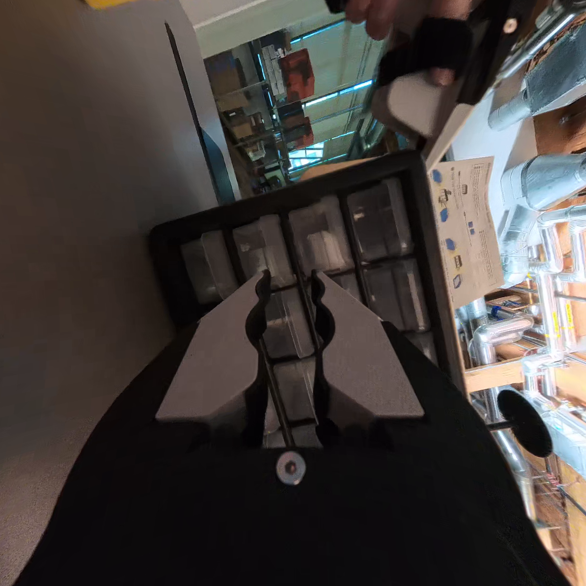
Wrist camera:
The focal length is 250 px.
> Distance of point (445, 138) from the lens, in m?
Looks like 0.183 metres.
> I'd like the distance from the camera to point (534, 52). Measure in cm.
180.4 centimetres or so.
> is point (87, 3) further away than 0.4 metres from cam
No.
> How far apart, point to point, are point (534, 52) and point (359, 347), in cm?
Straight line: 300.1 centimetres.
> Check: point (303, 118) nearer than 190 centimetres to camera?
No.
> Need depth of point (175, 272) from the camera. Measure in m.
Estimated at 0.196 metres.
